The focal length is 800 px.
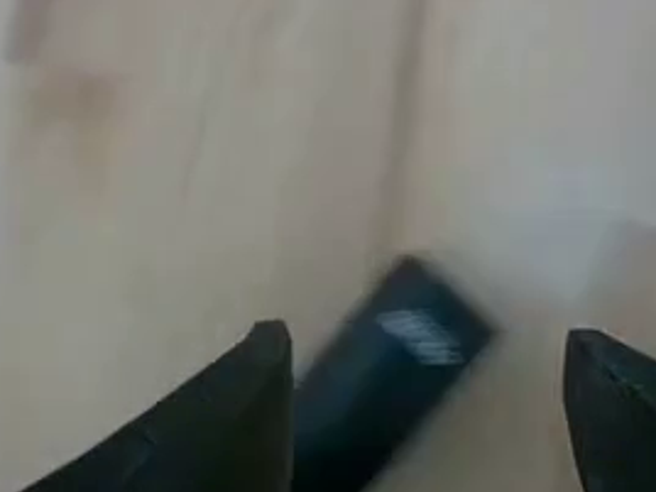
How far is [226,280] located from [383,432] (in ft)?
0.24

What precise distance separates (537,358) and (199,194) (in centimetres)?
10.6

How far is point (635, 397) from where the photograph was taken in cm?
8.2

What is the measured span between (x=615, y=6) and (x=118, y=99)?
0.15 m

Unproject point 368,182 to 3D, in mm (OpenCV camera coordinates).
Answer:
(12, -18, 225)

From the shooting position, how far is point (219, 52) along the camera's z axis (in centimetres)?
23.4

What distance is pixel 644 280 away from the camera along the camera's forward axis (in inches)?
8.41

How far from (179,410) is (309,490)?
3.97 inches

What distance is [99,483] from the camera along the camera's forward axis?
0.215ft

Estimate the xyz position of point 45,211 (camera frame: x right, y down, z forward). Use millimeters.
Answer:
(-82, -10, 235)

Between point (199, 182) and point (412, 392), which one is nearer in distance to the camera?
point (412, 392)

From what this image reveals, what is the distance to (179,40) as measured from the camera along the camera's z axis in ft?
0.77

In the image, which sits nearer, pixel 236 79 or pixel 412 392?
pixel 412 392

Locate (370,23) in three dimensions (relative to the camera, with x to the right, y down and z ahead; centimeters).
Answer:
(1.3, -6.5, 23.0)

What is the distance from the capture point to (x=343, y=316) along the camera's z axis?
0.22 meters

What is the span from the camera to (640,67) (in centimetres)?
22.0

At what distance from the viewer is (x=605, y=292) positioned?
214mm

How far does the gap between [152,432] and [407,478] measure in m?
0.15

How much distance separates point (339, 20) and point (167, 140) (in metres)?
0.06

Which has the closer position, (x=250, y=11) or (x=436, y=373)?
(x=436, y=373)

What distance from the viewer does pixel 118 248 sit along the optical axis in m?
0.23
